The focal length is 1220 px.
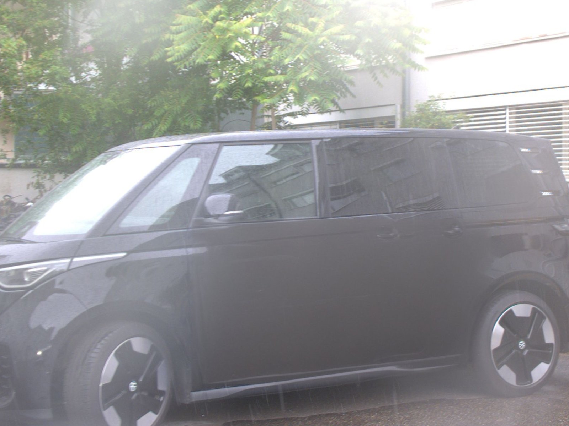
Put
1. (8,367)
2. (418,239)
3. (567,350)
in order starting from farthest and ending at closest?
1. (567,350)
2. (418,239)
3. (8,367)

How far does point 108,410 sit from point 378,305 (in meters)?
1.92

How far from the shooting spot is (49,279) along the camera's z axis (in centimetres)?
693

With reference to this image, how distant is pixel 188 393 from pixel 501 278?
7.85ft

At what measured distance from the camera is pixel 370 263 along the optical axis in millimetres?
7847

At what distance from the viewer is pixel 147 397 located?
7.20 metres

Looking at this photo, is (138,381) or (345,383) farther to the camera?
(345,383)

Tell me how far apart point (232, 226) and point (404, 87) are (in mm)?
15449

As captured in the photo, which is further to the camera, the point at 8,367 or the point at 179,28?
the point at 179,28

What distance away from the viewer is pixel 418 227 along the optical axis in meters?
8.07

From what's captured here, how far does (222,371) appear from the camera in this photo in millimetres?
7372

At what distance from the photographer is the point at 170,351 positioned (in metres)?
7.35

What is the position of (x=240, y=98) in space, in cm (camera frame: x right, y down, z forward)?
(-76, -200, 2143)

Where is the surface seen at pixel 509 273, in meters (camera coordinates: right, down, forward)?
(1.55, 0.42, 8.43)

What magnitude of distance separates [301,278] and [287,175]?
2.12 ft

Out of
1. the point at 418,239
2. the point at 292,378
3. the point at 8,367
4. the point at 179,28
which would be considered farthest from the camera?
the point at 179,28

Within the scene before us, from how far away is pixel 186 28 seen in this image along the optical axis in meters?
19.2

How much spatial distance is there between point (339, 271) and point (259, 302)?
0.65 meters

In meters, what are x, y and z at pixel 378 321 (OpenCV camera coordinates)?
(0.60, 0.70, 7.85)

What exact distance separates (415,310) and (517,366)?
965mm

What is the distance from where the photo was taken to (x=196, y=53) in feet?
60.9

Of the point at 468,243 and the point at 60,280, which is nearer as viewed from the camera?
the point at 60,280

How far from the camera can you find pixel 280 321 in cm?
749
